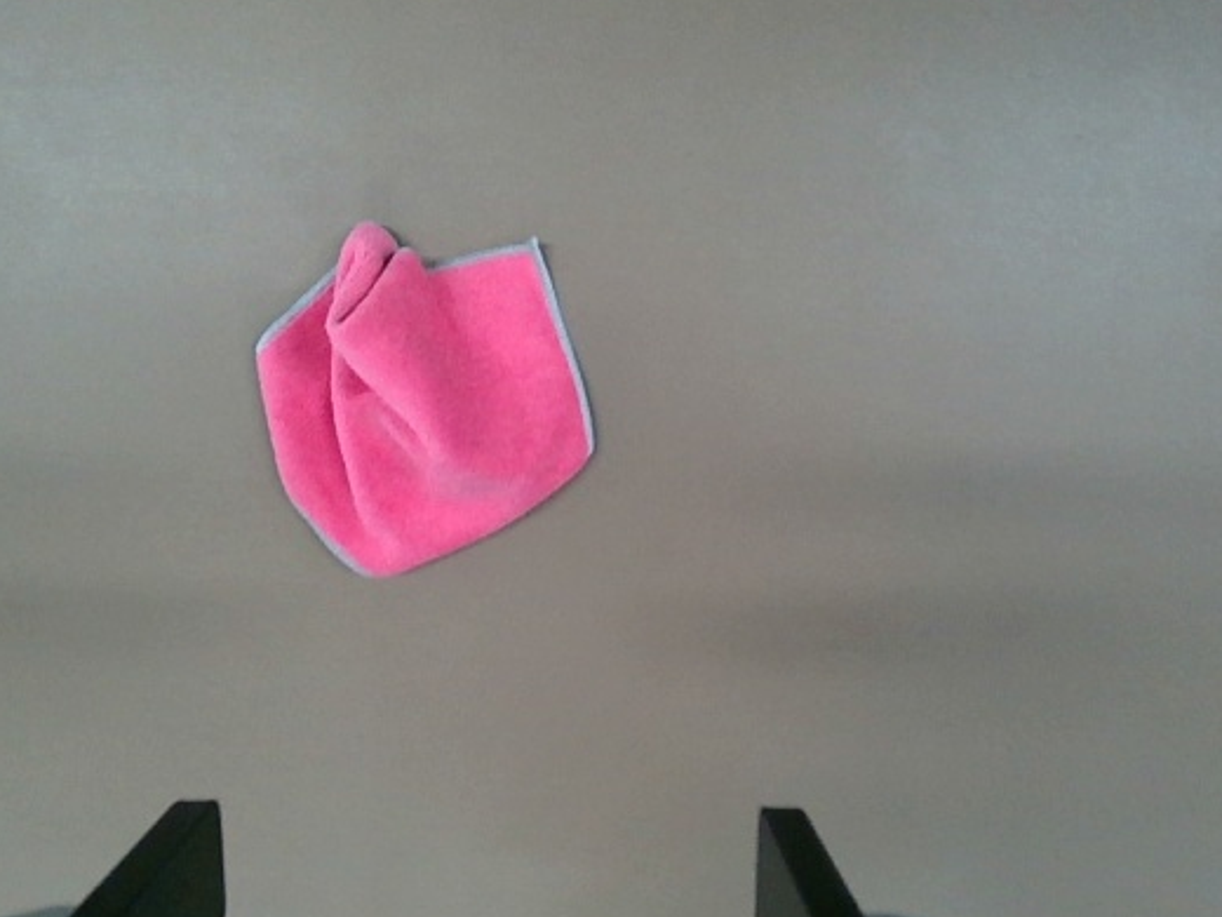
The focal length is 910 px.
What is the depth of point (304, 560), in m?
0.546
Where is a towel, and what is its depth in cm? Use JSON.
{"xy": [424, 398], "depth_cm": 46.7}
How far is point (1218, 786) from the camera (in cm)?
57.8
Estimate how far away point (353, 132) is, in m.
0.490
